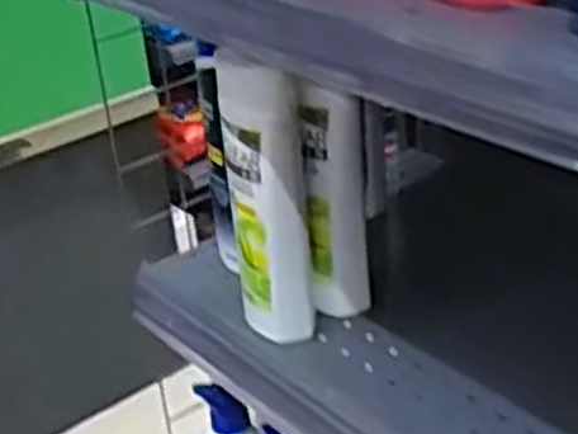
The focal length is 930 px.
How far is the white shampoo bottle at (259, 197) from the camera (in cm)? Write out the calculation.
Edge pixels: (251, 62), (278, 343)
Real size ~ 20.3 cm
Apparent size = sqrt((278 - 251)**2 + (343 - 62)**2) = 282 px
Depth = focal length * real size / apparent size = 930 * 20.3 / 282 = 66.9 cm
